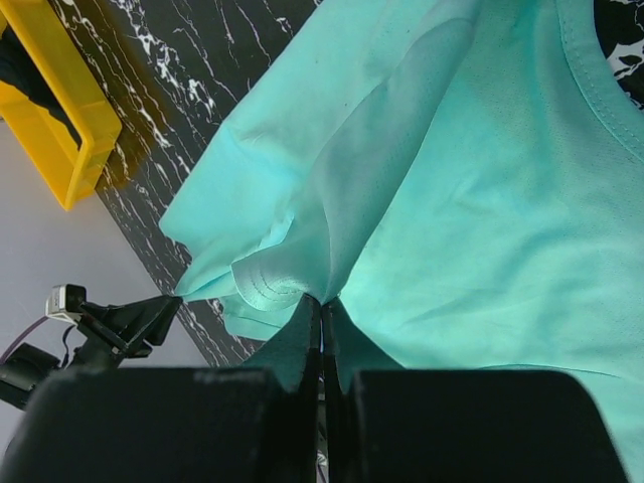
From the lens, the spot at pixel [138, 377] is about 3 cm away.
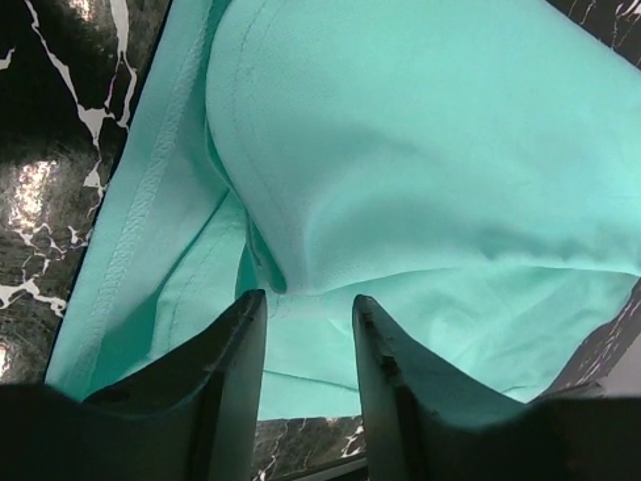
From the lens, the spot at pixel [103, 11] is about 14 cm away.
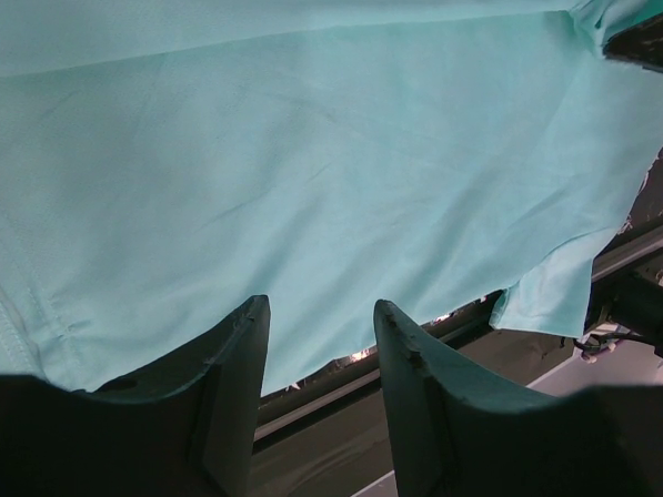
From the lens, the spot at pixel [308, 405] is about 34 cm away.
